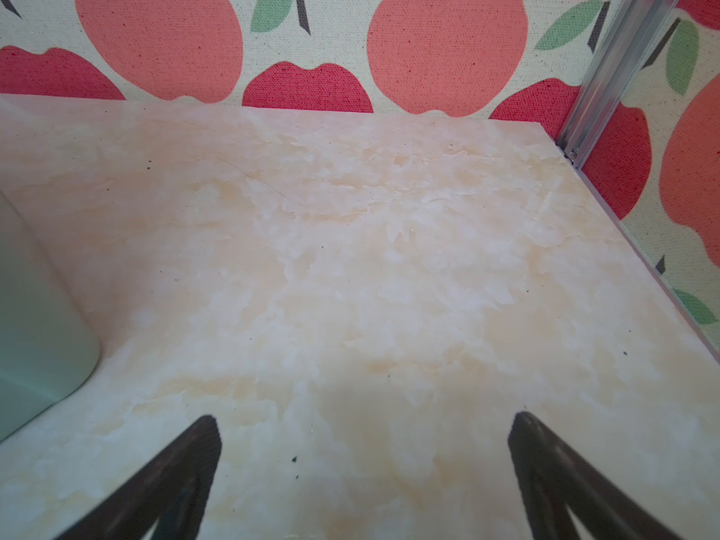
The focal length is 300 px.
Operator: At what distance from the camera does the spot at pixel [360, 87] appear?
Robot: 0.388 m
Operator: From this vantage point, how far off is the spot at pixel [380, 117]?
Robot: 0.388 m
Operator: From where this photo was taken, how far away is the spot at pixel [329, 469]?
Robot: 0.150 m
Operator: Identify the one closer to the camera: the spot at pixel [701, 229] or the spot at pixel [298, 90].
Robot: The spot at pixel [701, 229]
